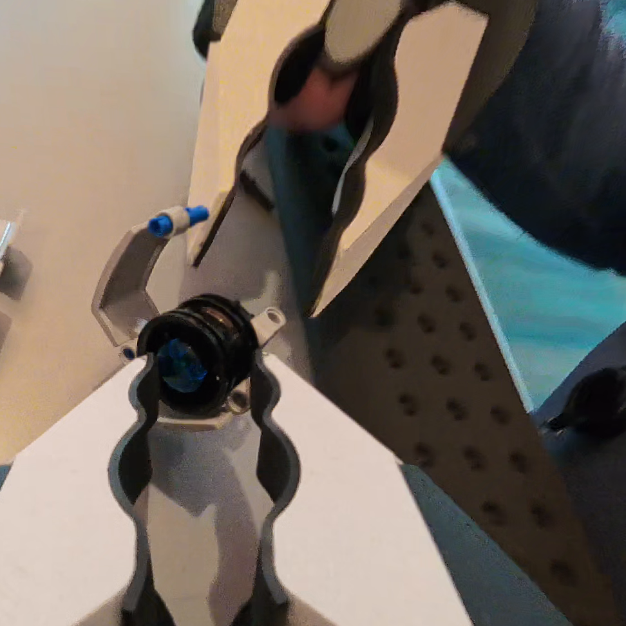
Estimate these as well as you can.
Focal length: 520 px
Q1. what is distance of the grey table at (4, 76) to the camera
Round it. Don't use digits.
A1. twenty-five centimetres

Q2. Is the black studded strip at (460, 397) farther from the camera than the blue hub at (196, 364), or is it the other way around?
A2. the black studded strip

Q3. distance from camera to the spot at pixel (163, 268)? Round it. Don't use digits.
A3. twenty-three centimetres

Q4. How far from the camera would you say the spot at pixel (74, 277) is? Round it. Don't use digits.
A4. twenty centimetres

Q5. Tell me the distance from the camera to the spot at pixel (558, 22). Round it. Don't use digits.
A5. twenty-eight centimetres

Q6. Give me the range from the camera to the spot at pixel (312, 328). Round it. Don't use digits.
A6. twenty-three centimetres

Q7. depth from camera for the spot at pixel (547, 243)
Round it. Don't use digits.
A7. thirty-six centimetres

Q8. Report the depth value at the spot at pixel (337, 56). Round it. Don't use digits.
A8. twenty centimetres

